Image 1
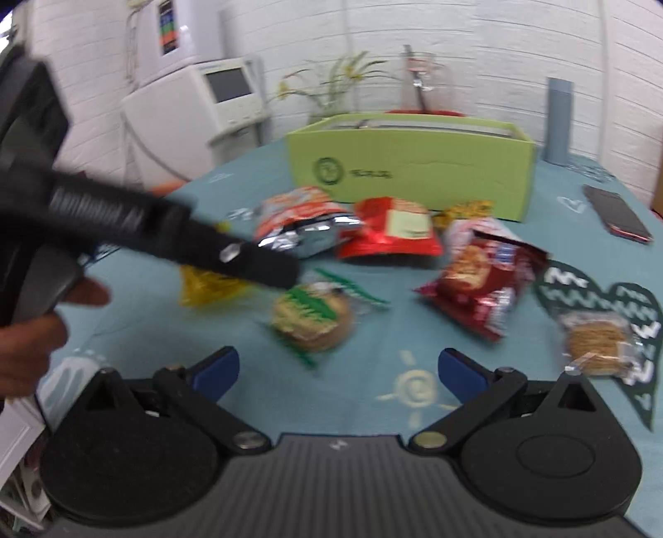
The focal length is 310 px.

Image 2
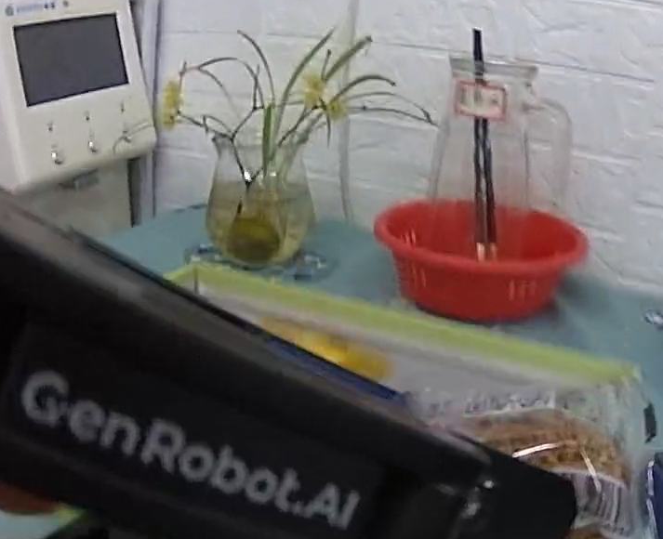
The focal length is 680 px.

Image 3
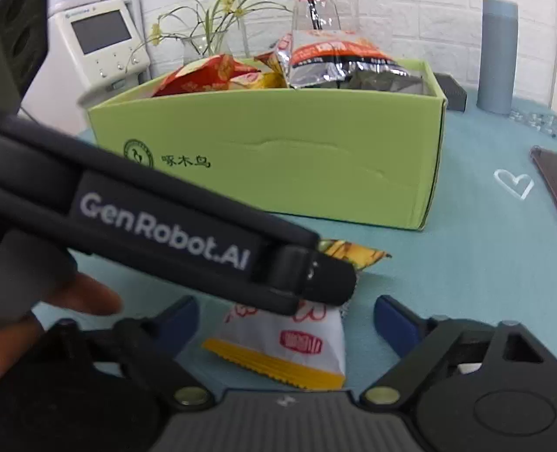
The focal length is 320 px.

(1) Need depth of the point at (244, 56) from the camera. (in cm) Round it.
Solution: 66 centimeters.
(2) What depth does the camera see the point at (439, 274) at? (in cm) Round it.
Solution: 17 centimeters.
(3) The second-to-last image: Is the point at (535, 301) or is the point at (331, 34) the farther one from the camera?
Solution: The point at (331, 34).
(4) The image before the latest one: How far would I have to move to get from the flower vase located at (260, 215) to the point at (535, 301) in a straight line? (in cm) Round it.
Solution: 27 centimeters.
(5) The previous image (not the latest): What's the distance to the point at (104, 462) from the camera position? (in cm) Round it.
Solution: 5 centimeters.
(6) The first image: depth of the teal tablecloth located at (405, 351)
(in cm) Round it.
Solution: 18 centimeters.
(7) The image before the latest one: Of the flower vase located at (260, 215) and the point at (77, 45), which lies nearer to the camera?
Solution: The flower vase located at (260, 215).
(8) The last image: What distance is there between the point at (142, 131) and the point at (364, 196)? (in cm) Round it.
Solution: 18 centimeters.
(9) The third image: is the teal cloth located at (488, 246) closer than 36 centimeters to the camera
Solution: Yep.
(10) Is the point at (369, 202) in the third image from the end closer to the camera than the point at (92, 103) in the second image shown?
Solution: Yep.
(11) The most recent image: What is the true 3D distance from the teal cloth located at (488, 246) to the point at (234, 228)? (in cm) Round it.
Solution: 19 centimeters.
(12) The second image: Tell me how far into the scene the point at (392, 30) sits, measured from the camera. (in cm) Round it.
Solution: 69 centimeters.
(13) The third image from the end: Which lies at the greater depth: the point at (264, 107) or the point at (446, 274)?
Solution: The point at (264, 107).
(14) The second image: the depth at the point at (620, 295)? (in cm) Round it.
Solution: 62 centimeters.
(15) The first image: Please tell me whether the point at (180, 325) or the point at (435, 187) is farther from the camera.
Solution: The point at (435, 187).
